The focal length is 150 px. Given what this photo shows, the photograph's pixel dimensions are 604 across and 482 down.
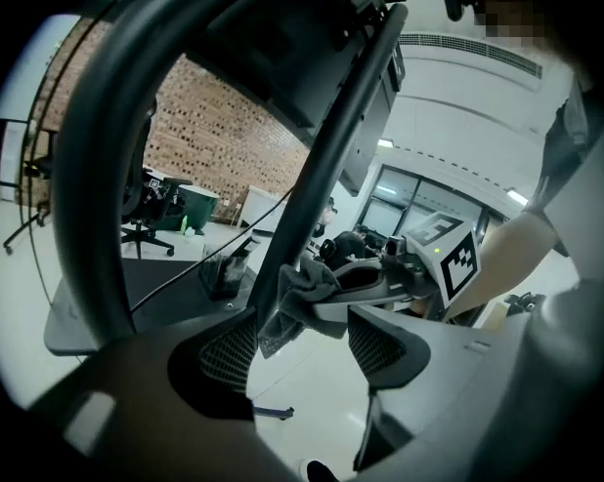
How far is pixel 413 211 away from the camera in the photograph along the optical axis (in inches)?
113.77

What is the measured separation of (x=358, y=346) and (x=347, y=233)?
2044 millimetres

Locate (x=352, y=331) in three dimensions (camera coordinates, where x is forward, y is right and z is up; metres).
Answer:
(0.083, 0.032, -0.058)

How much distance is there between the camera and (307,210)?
174 millimetres

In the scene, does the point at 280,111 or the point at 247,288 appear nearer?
the point at 280,111

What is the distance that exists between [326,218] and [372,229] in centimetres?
140.7

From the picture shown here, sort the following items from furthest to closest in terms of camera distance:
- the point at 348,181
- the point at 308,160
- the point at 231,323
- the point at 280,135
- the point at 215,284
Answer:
the point at 280,135 > the point at 348,181 > the point at 215,284 > the point at 308,160 > the point at 231,323

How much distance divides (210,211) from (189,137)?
1.10m

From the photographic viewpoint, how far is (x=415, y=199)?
9.377 ft

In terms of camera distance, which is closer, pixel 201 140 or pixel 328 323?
pixel 328 323

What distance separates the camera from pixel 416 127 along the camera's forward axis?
1.74m

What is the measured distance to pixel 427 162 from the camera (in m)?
2.35

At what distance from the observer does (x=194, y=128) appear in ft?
4.71

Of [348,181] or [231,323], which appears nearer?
[231,323]

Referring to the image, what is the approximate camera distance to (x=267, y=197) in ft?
8.26

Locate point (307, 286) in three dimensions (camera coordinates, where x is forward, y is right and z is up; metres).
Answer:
(0.138, 0.005, -0.044)

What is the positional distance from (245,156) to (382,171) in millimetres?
3160

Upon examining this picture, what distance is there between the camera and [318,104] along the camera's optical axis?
209 millimetres

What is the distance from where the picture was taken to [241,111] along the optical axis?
68.89 inches

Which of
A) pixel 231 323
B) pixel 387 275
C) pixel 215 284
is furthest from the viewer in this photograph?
pixel 215 284

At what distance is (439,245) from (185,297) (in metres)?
0.39

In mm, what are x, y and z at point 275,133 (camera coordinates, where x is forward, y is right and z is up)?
(2344, -503, 2004)

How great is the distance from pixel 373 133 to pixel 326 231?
313.8 cm
